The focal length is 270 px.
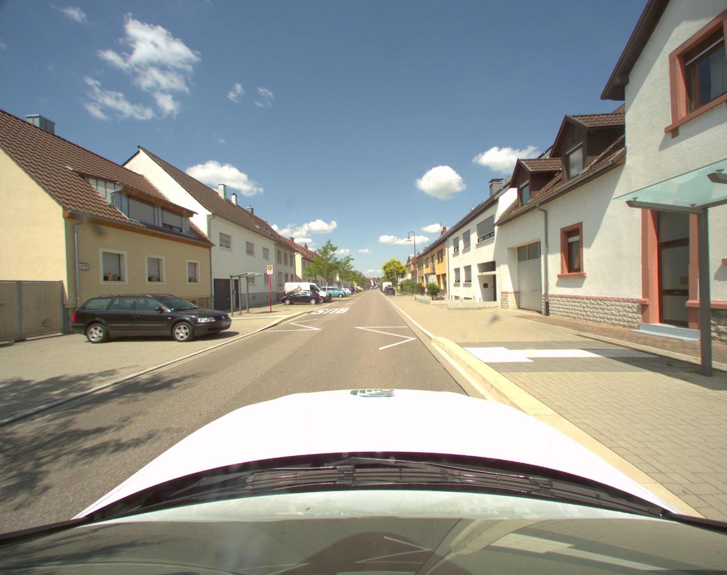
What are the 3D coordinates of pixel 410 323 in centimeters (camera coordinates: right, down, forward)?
(180, 158, 1179)

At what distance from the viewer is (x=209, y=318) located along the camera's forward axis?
8636 mm

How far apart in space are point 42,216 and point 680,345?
20.5 m

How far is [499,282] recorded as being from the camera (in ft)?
54.1

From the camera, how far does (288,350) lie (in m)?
6.88

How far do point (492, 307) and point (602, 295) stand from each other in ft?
24.6

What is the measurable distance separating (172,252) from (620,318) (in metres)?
21.2

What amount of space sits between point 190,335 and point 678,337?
1282 cm

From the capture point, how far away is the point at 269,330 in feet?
36.0

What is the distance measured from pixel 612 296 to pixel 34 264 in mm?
20864

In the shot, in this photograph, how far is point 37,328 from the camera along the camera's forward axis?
32.2ft

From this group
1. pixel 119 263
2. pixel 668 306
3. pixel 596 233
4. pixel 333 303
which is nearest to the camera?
pixel 668 306

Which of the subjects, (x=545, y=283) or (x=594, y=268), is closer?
(x=594, y=268)

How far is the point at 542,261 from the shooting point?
11973mm

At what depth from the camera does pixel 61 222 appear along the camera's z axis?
1070cm

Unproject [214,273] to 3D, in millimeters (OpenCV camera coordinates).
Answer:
(-11735, -920, 20701)

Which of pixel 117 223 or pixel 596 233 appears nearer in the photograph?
pixel 596 233

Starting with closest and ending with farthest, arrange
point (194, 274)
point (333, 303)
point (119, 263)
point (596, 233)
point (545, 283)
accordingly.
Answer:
point (596, 233)
point (545, 283)
point (119, 263)
point (194, 274)
point (333, 303)

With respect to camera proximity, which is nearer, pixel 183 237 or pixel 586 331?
pixel 586 331

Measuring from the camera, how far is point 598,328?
7.98 meters

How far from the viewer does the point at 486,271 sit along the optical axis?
2034cm

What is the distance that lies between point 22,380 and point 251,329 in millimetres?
6185

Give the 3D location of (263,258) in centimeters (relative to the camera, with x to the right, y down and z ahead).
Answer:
(-1158, -295, 2994)
